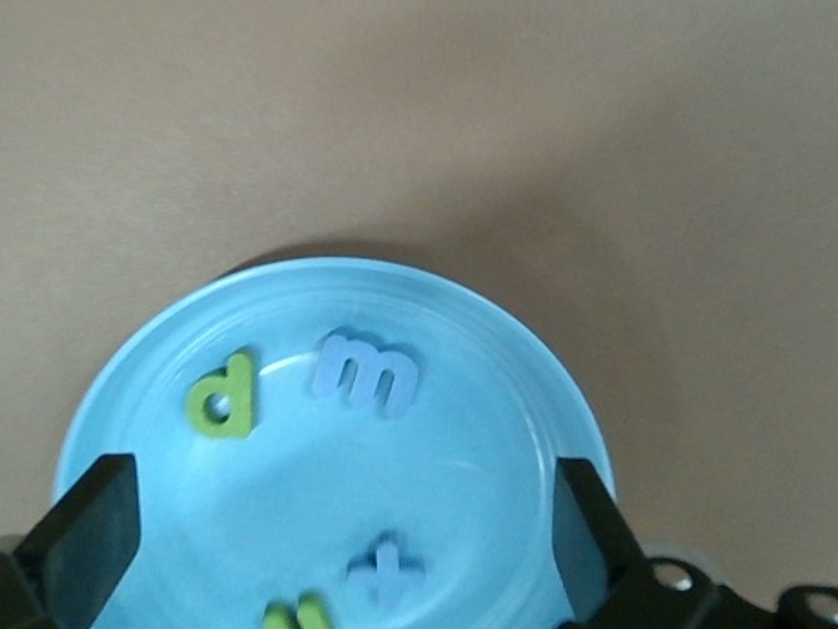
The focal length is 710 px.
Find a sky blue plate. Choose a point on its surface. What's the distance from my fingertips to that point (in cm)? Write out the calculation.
Where the fingertips would meet: pixel (345, 497), depth ≈ 16.4 cm
Sky blue plate: pixel (261, 518), depth ≈ 27.3 cm
Ahead = object depth − fingertip depth = 27.3 − 16.4 = 10.9 cm
Right of the fingertips ≈ -4.0 cm
Down from the fingertips ≈ 5.0 cm
Distance = √(ahead² + right² + down²) = √(10.9² + (-4.0)² + 5.0²) = 12.6 cm
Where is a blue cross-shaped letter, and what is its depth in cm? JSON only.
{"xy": [387, 578], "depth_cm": 27.3}
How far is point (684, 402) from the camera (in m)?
0.273
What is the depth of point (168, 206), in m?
0.261
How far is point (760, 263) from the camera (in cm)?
26.6
